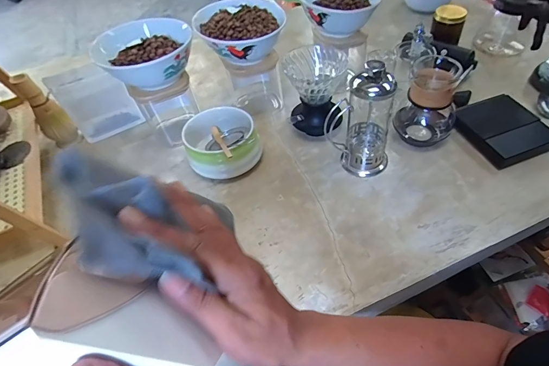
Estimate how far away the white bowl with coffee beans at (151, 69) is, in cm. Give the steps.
Edge pixels: (90, 52), (190, 52)
True span: about 16.5 cm
Span in the image = 190 - 90 = 100 px
Focal length: about 330 px
Distance = focal length * true span / span in the image = 330 * 16.5 / 100 = 54.5 cm
